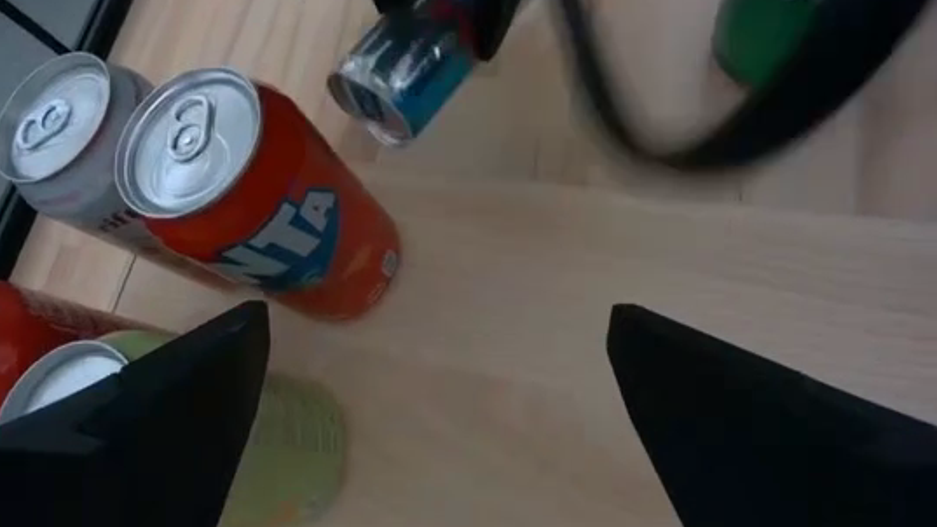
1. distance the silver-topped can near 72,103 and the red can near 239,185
0.085 m.
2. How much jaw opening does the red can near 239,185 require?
0.060 m.
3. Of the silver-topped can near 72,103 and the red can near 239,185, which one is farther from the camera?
The silver-topped can.
